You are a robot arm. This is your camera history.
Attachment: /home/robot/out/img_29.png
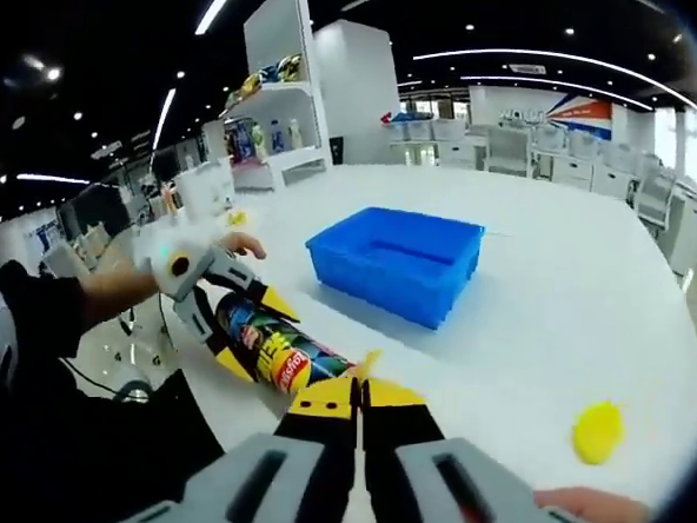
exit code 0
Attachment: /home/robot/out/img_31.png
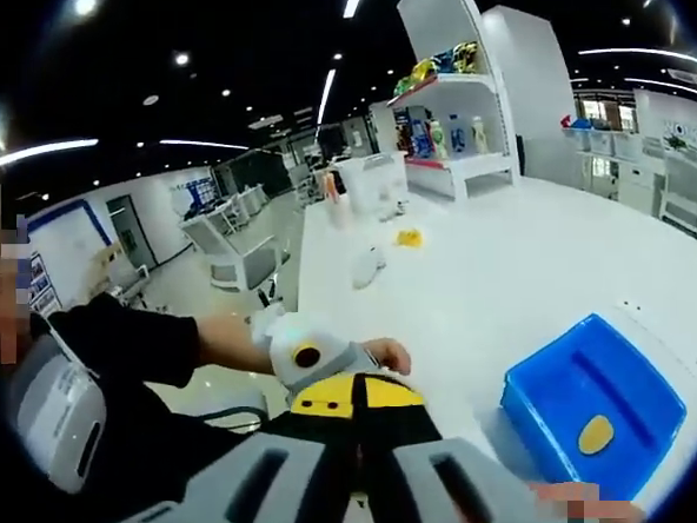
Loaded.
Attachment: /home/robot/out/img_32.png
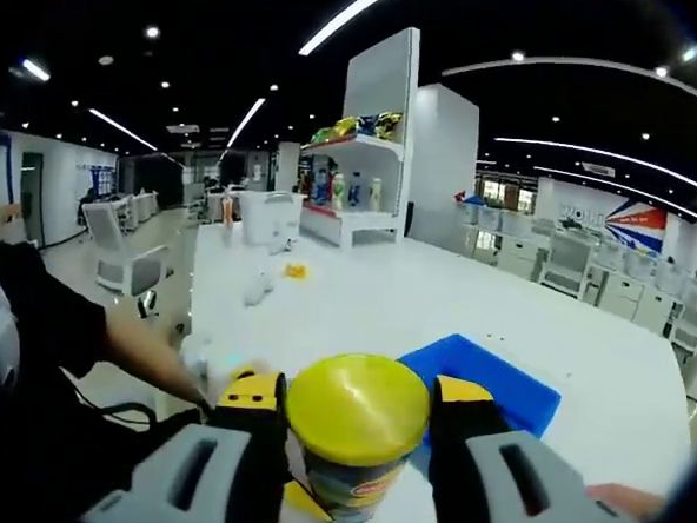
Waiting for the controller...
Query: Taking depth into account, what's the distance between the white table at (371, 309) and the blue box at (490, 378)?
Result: 35.1 cm.
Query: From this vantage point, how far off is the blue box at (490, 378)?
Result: 32.2 cm.
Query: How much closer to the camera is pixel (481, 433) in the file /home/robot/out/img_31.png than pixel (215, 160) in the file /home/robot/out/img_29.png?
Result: 78.9 cm.
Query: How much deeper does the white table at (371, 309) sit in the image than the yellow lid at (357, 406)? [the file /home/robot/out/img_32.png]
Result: 53.8 cm.
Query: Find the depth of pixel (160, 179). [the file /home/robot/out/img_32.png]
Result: 495.9 cm.
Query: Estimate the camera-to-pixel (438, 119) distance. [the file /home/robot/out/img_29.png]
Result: 217.2 cm.
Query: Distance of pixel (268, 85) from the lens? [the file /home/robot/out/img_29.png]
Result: 91.7 cm.
